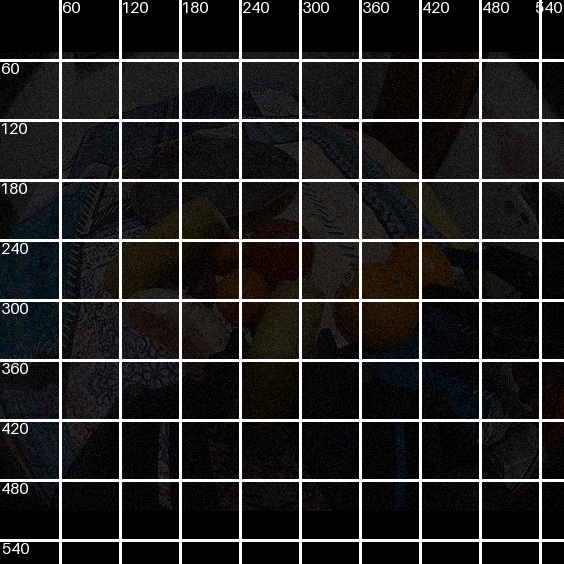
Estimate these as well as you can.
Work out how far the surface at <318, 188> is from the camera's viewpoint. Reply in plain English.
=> Estimated at 9.4 inches.
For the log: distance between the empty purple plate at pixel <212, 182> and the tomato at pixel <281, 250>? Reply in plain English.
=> ~5.7 inches
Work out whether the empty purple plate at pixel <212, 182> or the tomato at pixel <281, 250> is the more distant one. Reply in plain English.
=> It would be the empty purple plate.
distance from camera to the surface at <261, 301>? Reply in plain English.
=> Close to 5.4 inches.
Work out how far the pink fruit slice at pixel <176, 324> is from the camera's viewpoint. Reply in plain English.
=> I'd say 4.8 inches.
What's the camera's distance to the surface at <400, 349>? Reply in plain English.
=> 5.8 inches from the camera.
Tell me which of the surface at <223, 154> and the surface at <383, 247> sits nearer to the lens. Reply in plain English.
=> The surface at <383, 247>.
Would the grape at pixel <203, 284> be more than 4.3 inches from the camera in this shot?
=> yep
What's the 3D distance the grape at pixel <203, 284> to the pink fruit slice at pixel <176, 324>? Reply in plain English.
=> Roughly 1.5 inches.
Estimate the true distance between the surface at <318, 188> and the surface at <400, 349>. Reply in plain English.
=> ~7.7 inches
